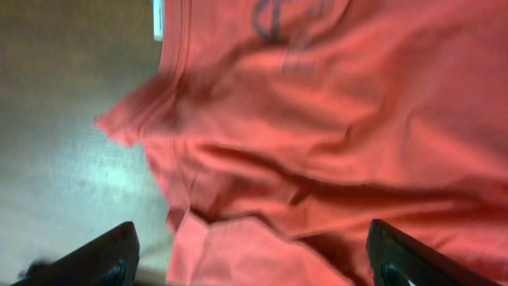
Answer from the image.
Where do I need to move, side to side and up and down, to be pointing at the cloth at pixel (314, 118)? Use centimeters. Number only. Use signs: + is right and up.
[+4.7, +0.1]

how far ahead along the gripper direction is the cloth
Use centimeters. Number only.
11.7

